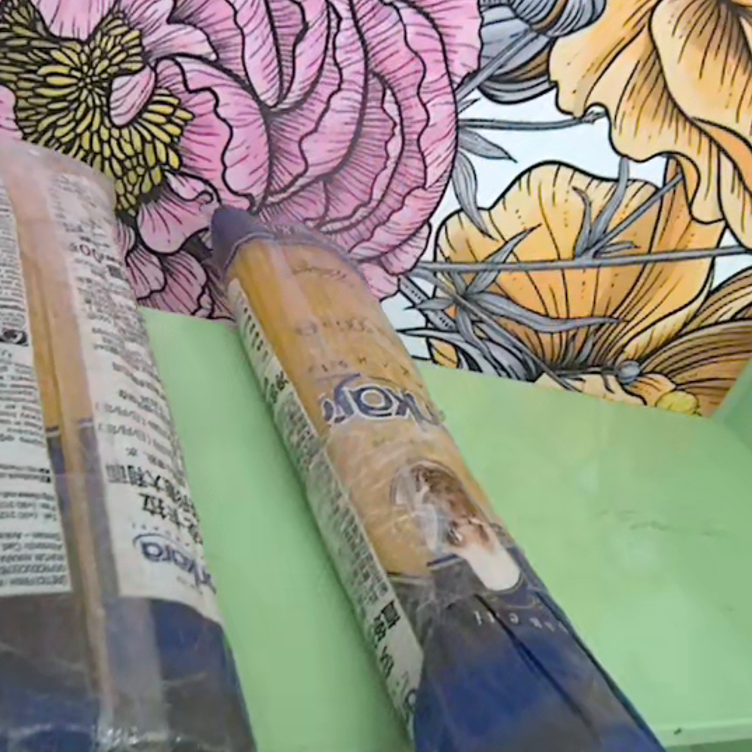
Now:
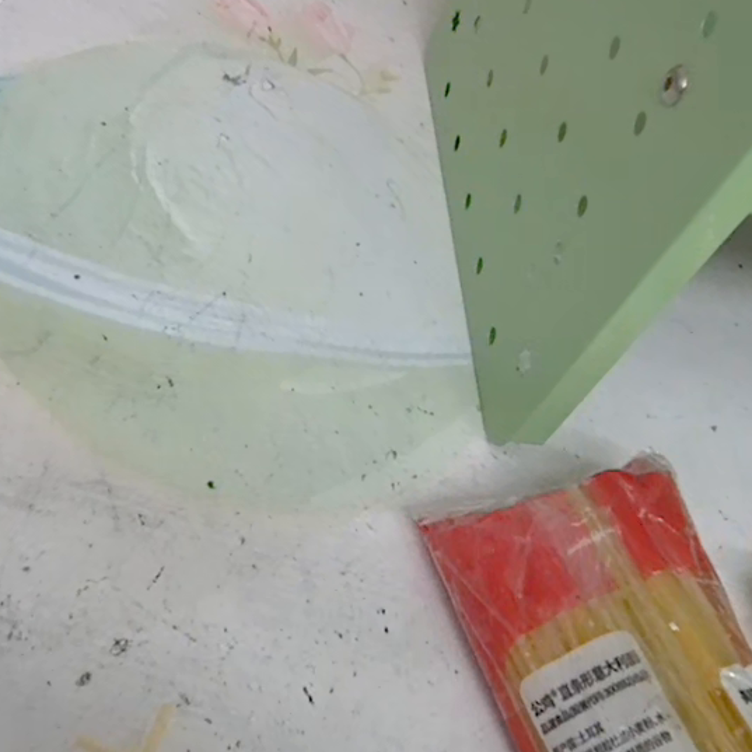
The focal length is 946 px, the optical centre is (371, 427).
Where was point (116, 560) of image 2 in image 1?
out of view
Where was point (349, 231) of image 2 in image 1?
out of view
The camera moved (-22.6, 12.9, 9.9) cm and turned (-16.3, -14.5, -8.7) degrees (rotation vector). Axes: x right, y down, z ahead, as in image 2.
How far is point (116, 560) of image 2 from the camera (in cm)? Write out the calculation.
Same point in image 1: out of view, so can't triangulate
Depth by eye: about 25.2 cm
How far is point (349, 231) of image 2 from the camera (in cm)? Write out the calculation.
Same point in image 1: out of view, so can't triangulate
Depth by eye: about 34.9 cm
